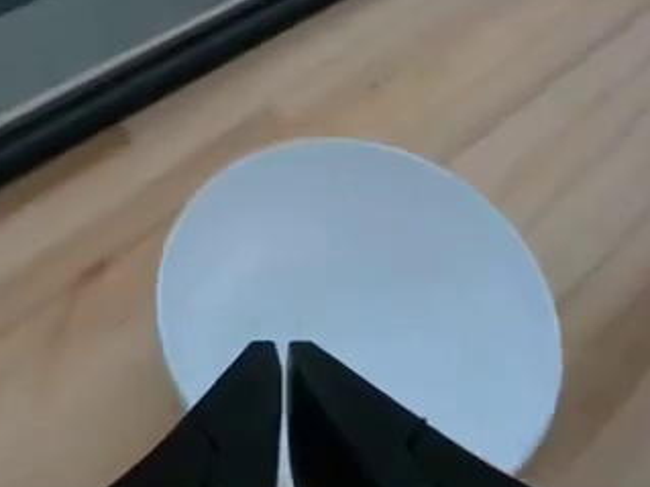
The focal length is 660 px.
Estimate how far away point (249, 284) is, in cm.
30.4
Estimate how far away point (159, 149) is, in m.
0.34
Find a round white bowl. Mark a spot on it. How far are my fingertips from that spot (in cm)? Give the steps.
Where the fingertips would meet: pixel (293, 380), depth ≈ 11.0 cm
Round white bowl: pixel (339, 247), depth ≈ 31.0 cm
Forward = object depth - fingertip depth = 31.0 - 11.0 = 20.0 cm
Right of the fingertips ≈ 4.0 cm
Down from the fingertips ≈ -2.7 cm
Total distance = √(forward² + right² + down²) = √(20.0² + 4.0² + (-2.7)²) = 20.6 cm
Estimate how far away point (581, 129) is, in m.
0.39
